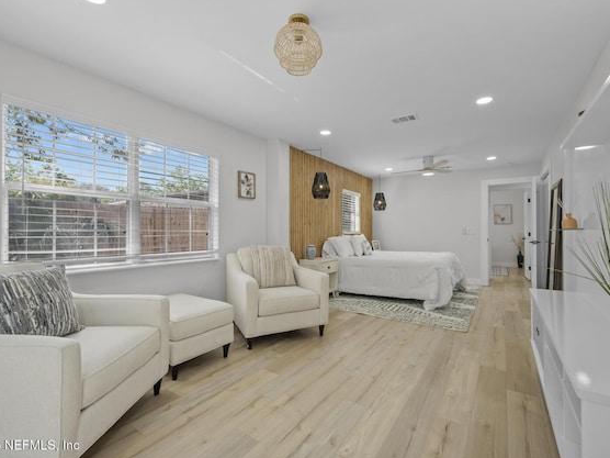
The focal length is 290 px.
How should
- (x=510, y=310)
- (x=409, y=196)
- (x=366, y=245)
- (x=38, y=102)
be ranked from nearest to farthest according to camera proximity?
1. (x=38, y=102)
2. (x=510, y=310)
3. (x=366, y=245)
4. (x=409, y=196)

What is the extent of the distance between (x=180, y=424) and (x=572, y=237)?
3.57 metres

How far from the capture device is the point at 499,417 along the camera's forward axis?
169cm

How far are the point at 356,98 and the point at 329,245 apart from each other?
280 centimetres

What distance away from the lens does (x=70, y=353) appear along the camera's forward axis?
1.21 metres

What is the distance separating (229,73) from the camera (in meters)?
2.45

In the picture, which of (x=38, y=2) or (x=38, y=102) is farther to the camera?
(x=38, y=102)

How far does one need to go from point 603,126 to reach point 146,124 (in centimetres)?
343

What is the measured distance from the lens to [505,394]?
1927mm

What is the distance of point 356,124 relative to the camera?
3633 mm

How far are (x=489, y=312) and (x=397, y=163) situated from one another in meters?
3.05

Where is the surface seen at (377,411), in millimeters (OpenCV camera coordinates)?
(448, 1114, 1780)

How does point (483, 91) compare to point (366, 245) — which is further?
point (366, 245)

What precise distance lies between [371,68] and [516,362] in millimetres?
2674

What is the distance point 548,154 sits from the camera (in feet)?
14.9

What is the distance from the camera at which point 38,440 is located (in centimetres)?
117

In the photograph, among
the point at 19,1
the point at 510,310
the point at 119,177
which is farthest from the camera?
the point at 510,310

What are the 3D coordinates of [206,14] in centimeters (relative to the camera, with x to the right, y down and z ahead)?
(-59, -130, 181)

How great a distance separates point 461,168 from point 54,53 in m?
6.37

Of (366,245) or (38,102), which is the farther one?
(366,245)

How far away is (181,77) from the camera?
254cm

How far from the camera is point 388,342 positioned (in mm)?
2873

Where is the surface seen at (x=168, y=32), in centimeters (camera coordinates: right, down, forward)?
(-90, -130, 197)
